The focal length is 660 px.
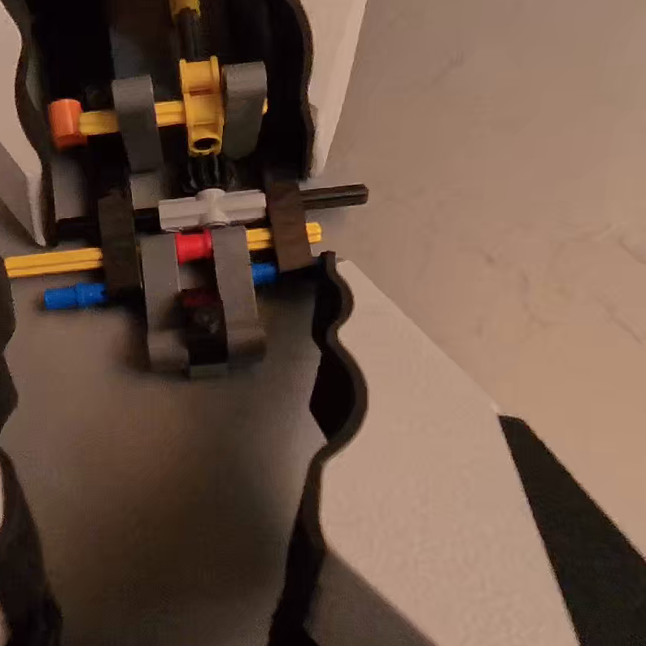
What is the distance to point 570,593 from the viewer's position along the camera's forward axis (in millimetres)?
75

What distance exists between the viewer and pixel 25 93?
4.59 inches

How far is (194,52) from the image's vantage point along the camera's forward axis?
15.2 cm

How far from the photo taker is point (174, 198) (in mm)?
151

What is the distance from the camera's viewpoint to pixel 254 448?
5.74 inches

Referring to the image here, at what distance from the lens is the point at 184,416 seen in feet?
0.471

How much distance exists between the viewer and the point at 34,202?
0.128 metres

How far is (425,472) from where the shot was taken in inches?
3.41
